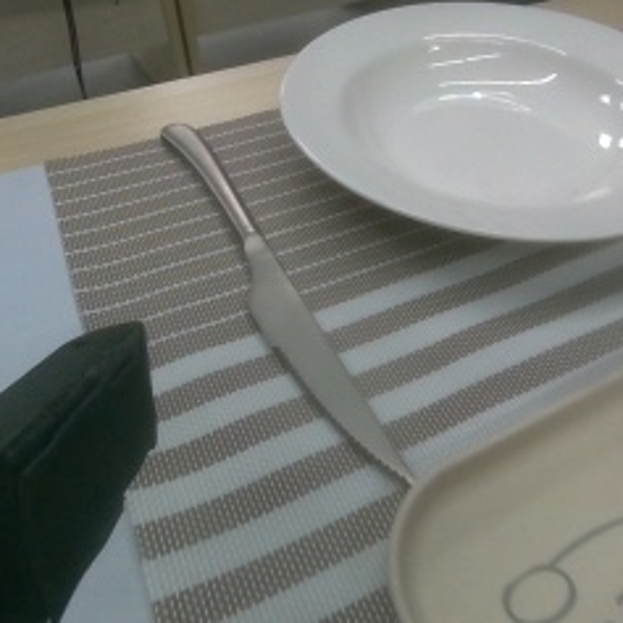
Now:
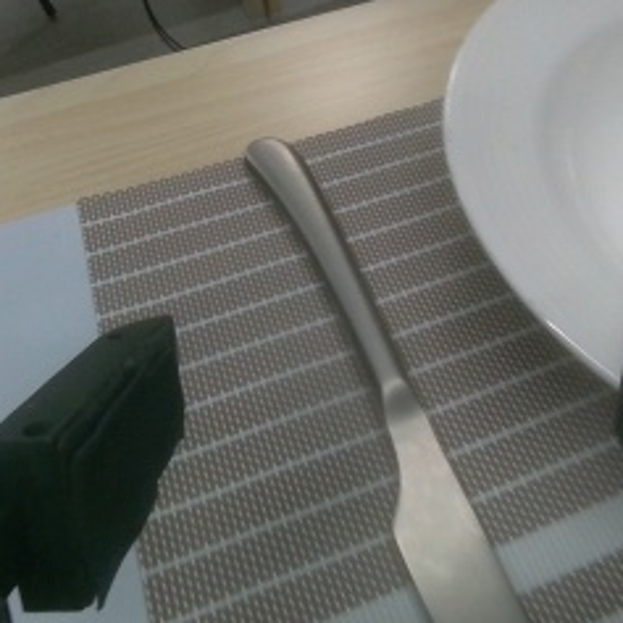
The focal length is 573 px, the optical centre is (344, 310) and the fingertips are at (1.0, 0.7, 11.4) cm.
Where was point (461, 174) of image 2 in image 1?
[294, 130]
